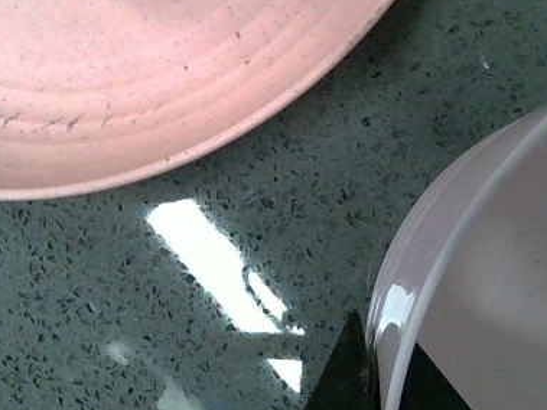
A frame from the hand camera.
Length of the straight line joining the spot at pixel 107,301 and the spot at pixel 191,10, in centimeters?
My estimate is 8.5 centimetres.
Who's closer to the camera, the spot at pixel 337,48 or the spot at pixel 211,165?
the spot at pixel 337,48
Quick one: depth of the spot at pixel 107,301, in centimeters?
Somewhere near 16.4 centimetres.
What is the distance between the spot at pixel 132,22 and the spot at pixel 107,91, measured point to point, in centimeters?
Straight line: 2.1 centimetres.
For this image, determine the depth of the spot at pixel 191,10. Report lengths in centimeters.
Looks like 16.1 centimetres.
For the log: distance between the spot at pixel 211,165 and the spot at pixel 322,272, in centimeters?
Around 4.2 centimetres, point to point.
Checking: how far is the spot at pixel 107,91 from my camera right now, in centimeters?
Estimated at 16.2 centimetres.
